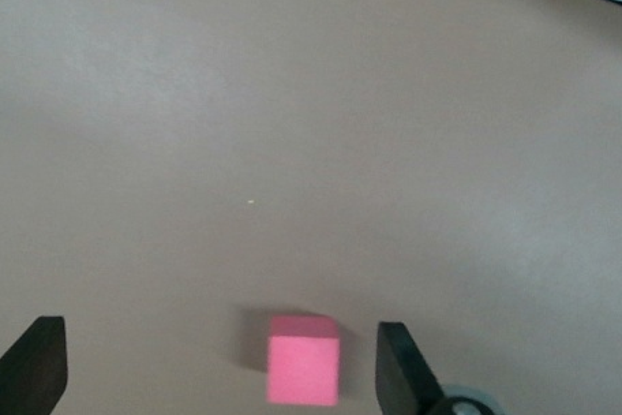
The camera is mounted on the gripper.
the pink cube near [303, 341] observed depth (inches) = 18
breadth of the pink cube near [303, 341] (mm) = 59
